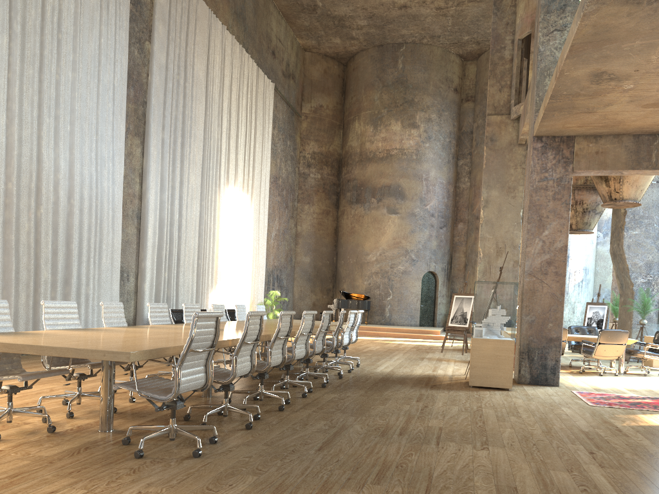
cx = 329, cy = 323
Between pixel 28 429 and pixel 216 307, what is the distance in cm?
439

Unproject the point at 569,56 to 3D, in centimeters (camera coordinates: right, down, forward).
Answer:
(254, -282, 599)

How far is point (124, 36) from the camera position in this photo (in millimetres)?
11341

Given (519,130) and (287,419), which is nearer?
(287,419)

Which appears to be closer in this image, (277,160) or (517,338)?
(517,338)

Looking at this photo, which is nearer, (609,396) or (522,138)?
(609,396)

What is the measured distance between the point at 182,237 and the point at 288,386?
828cm

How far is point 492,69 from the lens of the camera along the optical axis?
15.6 meters

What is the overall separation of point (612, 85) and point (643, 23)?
1.51 meters

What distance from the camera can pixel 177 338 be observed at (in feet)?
15.8

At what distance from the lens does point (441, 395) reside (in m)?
7.34

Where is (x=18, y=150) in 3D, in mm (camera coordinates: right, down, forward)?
(-4891, -2730, 8908)

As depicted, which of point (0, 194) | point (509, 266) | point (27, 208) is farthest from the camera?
point (509, 266)

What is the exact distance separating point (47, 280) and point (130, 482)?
7.41 m

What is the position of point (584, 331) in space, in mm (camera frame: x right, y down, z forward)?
(5655, 181, 12566)

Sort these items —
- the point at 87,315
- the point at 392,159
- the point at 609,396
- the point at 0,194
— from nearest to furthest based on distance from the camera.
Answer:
the point at 609,396 < the point at 0,194 < the point at 87,315 < the point at 392,159

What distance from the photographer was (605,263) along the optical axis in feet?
74.4

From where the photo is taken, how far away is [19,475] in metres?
3.41

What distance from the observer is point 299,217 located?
23876 mm

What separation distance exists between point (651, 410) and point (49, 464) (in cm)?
660

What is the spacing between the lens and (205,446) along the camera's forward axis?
4.28 m

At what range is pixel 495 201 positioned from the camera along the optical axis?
15561mm

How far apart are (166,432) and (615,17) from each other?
531 cm
